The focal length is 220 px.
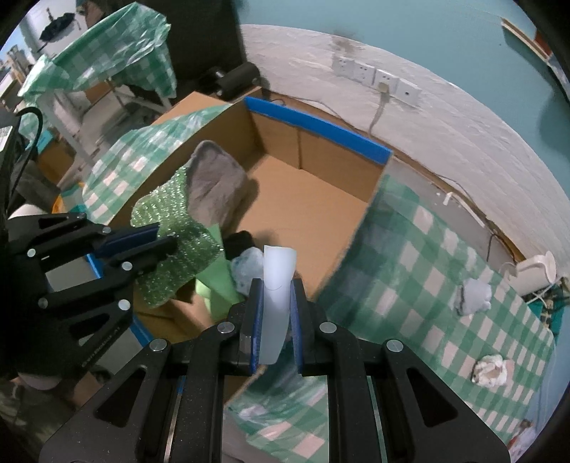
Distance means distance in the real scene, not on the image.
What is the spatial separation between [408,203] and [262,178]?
22.9cm

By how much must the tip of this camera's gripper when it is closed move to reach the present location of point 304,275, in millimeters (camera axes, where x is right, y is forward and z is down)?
(35, 142, 20)

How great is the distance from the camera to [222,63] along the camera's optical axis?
798mm

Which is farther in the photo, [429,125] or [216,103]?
[429,125]

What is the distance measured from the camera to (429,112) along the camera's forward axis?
1.705 feet

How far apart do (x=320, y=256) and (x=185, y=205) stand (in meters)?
0.18

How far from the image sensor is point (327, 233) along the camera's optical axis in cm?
29.1

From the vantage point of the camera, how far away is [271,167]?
13.73 inches

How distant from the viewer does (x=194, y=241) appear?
0.16m

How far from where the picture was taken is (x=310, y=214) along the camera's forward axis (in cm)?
30.6

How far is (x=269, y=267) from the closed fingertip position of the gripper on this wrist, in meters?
0.02

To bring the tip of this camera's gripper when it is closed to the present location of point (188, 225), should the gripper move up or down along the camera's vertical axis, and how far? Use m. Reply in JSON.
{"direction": "up", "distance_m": 0.041}

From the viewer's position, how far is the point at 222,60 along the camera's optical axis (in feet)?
2.58

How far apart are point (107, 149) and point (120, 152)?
100.1 cm

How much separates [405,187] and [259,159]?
0.24 meters

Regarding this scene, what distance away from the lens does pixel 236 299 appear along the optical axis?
0.710 feet

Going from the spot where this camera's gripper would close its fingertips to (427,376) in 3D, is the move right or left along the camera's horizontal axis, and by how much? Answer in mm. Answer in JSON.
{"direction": "right", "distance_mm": 47}

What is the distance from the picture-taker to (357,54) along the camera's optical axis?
534 mm

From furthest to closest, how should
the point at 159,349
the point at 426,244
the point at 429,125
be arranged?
the point at 429,125 → the point at 426,244 → the point at 159,349

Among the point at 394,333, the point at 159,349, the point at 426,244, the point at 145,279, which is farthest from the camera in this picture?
the point at 426,244

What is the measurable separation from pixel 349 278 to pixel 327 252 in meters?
0.04

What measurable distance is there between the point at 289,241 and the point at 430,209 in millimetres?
218

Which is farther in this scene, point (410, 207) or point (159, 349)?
point (410, 207)

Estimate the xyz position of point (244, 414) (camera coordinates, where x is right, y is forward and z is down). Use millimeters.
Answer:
(-37, 193, 219)

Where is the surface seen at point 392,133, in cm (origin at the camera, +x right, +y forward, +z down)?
(45.6, 71.5, -37.9)

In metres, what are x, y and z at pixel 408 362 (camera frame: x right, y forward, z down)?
(0.044, 0.053, 0.043)

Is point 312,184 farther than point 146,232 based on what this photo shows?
Yes
